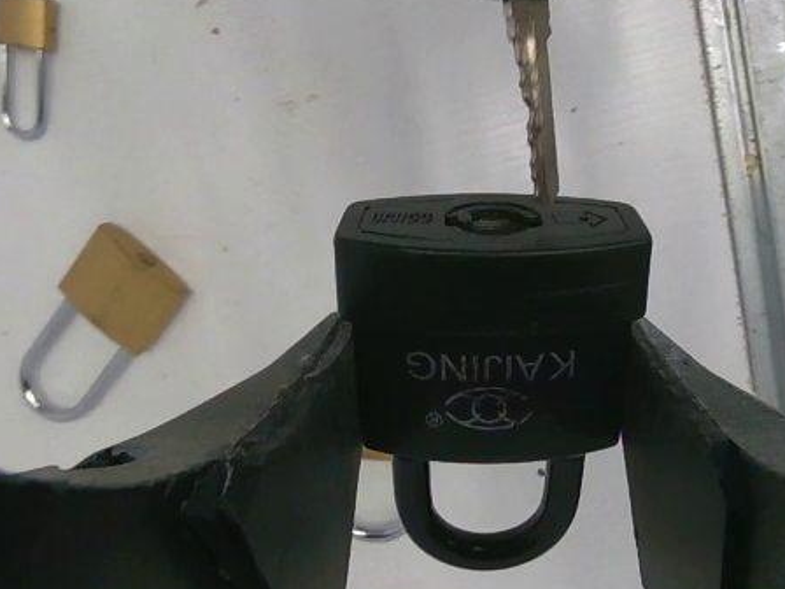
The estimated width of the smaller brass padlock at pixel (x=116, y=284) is 5.0 centimeters.
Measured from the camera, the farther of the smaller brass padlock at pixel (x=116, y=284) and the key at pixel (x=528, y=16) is the smaller brass padlock.
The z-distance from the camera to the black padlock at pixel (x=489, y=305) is 12.0 centimeters.
